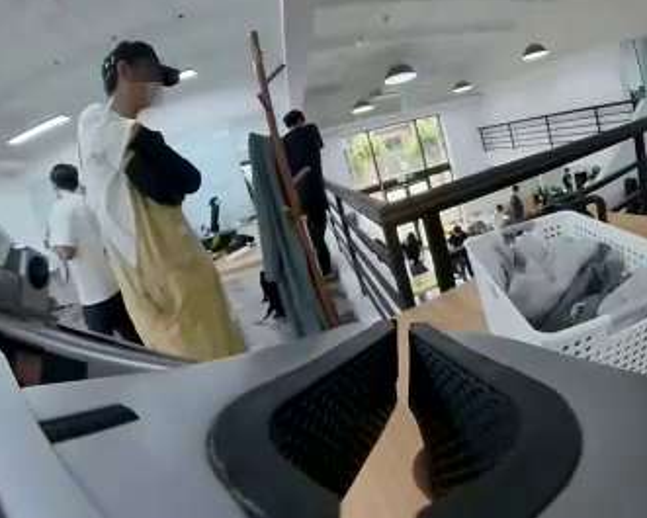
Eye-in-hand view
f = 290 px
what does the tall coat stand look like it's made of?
wood, by the look of it
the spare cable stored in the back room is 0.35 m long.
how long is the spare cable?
the spare cable is 0.35 m long.
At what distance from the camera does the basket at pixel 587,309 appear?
0.285 m.
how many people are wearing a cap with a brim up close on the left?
just one person there has a brimmed cap on.
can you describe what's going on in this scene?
it's a bright indoor space with an upper level, where a few people are standing around near a dark railing. a white basket of grey cloth sits on the right, and black gripper jaws are in the foreground. more people and big windows can be seen on the floor below.
